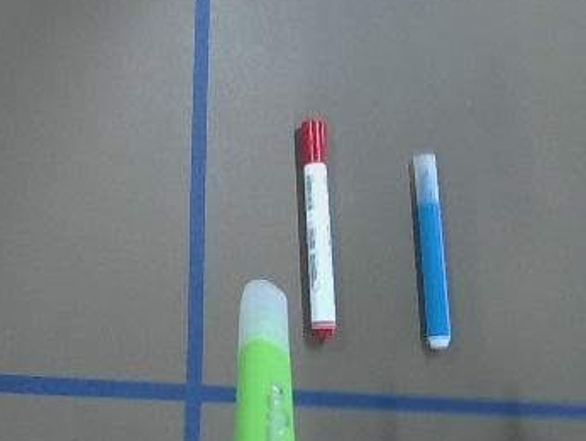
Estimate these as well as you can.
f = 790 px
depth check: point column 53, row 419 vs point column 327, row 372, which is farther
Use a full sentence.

As for point column 53, row 419 and point column 327, row 372, the farther away is point column 327, row 372.

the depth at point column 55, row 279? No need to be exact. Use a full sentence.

Measured from the camera, point column 55, row 279 is 45 cm away.

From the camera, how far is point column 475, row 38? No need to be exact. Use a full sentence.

Point column 475, row 38 sits 63 cm from the camera.

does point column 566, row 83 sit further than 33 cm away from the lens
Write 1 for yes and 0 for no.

1

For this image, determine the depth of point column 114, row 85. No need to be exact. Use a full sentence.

The distance from the camera to point column 114, row 85 is 50 cm.

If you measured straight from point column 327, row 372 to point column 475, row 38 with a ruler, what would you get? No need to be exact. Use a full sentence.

As the crow flies, point column 327, row 372 to point column 475, row 38 is 29 cm.

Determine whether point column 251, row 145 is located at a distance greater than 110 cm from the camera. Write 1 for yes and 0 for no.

0

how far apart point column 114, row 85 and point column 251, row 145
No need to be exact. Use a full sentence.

The 3D distance between point column 114, row 85 and point column 251, row 145 comes to 10 cm.

